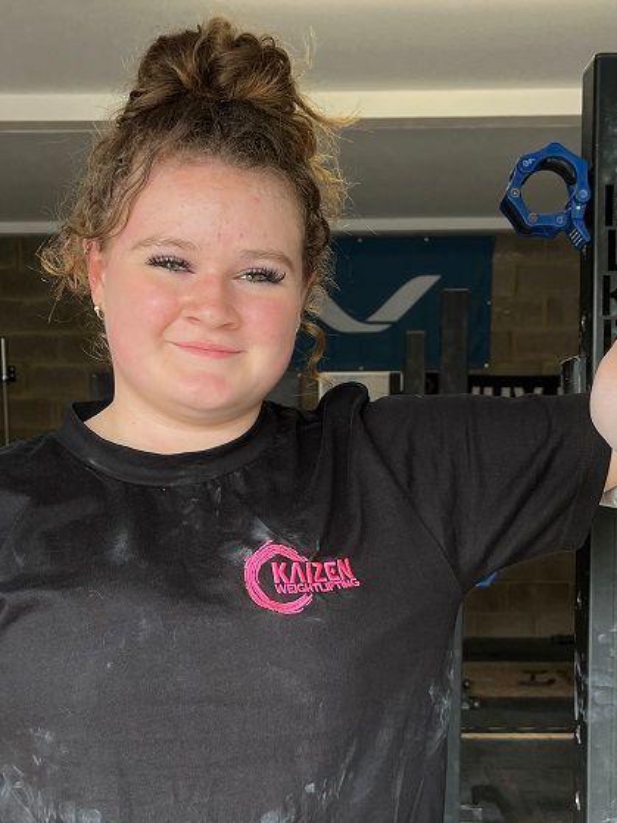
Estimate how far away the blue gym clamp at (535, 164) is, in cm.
123.5
